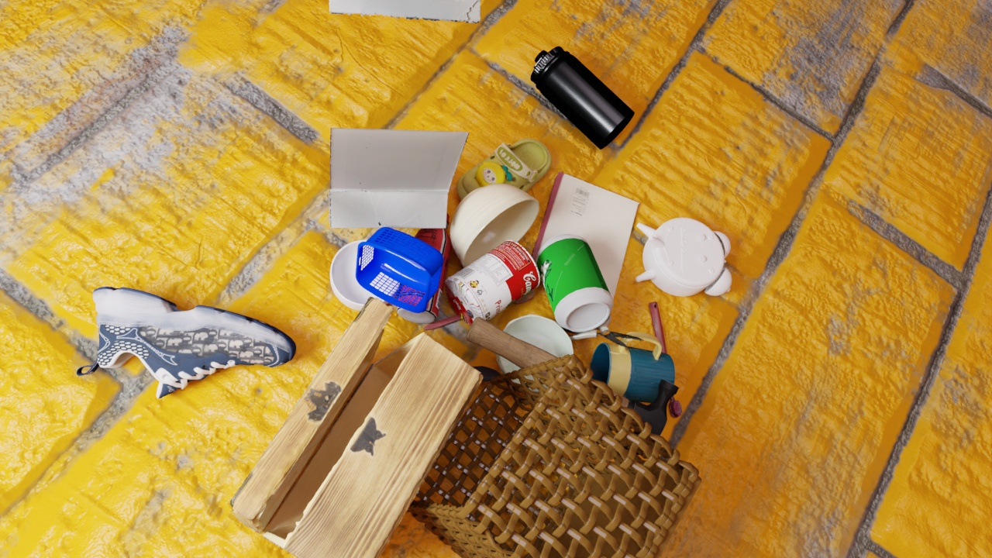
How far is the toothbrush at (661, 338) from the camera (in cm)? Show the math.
Edge pixels: (650, 302), (677, 417)
True size parallel to the image plane ≈ 18.8 cm
Size in pixels = √((677 − 650)² + (417 − 302)²) = 118 px
Focal length ≈ 710 px
Distance from the camera = focal length × true size ÷ size in pixels = 710 × 18.8 ÷ 118 = 113.1 cm
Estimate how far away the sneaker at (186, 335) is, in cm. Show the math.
Edge pixels: (94, 306), (295, 352)
True size parallel to the image plane ≈ 27.5 cm
Size in pixels = √((295 − 94)² + (352 − 306)²) = 206 px
Distance from the camera = focal length × true size ÷ size in pixels = 710 × 27.5 ÷ 206 = 94.8 cm
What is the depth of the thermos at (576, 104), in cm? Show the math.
Edge pixels: (537, 55), (620, 133)
True size parallel to the image plane ≈ 20.0 cm
Size in pixels = √((620 − 537)² + (133 − 55)²) = 114 px
Distance from the camera = focal length × true size ÷ size in pixels = 710 × 20.0 ÷ 114 = 124.6 cm
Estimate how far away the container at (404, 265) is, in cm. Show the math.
Edge pixels: (357, 251), (440, 285)
True size parallel to the image plane ≈ 12.5 cm
Size in pixels = √((440 − 357)² + (285 − 251)²) = 90 px
Distance from the camera = focal length × true size ÷ size in pixels = 710 × 12.5 ÷ 90 = 98.6 cm
